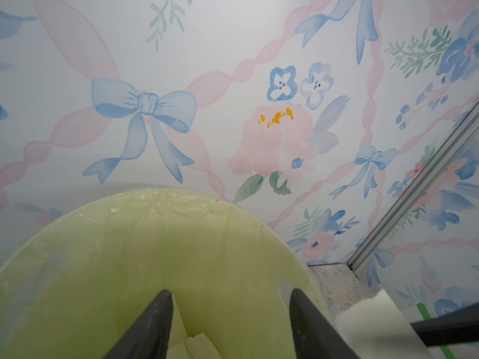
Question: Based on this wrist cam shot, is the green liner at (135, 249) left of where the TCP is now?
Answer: Yes.

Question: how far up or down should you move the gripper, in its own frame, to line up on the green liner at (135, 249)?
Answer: Down by 9.9 centimetres.

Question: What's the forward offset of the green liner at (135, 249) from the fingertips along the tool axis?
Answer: Approx. 13.2 centimetres.

